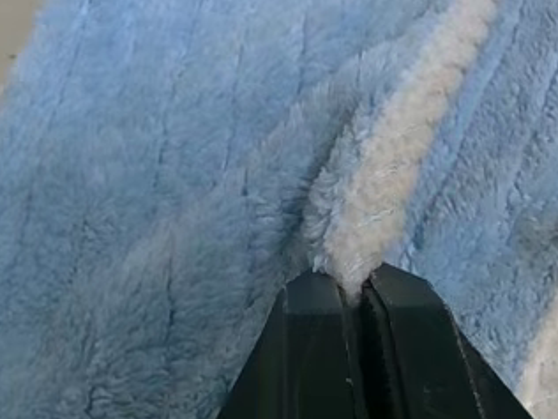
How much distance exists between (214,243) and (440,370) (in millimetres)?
47

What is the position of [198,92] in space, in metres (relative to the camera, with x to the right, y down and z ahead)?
(-0.014, -0.021, 0.127)

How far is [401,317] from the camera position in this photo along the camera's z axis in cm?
7.6

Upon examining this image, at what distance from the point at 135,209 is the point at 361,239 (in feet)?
0.138

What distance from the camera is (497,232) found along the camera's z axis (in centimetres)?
10.4

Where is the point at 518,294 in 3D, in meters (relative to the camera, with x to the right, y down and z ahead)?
(0.035, 0.012, 0.101)

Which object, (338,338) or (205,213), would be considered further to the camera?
(205,213)

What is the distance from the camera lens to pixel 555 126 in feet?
0.361

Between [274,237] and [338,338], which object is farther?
[274,237]

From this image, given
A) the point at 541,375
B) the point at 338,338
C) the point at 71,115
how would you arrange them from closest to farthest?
the point at 338,338 < the point at 541,375 < the point at 71,115

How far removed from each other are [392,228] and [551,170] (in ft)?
0.093

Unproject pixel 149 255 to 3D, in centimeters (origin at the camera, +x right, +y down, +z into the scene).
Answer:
(-2.1, 0.7, 11.2)

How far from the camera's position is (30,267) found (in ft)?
0.390

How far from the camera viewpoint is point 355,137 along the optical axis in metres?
0.106

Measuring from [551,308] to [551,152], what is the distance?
25mm

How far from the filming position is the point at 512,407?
0.067m

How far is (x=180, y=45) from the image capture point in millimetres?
133

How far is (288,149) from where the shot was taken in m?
0.111

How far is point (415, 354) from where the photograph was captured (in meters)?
0.071

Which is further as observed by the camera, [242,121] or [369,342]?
[242,121]

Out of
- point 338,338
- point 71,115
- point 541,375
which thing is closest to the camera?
point 338,338

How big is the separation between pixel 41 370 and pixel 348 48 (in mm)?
73
